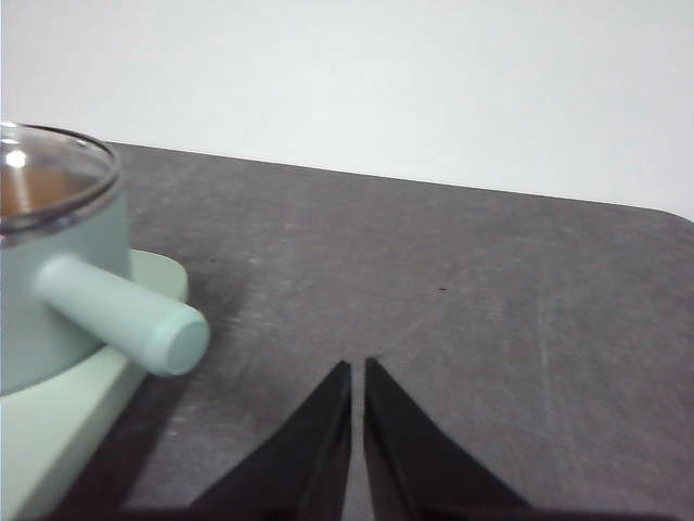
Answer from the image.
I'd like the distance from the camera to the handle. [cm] The camera is separated from the handle by 20.1 cm.
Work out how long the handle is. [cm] The real-world length of the handle comes to approximately 8.7 cm.
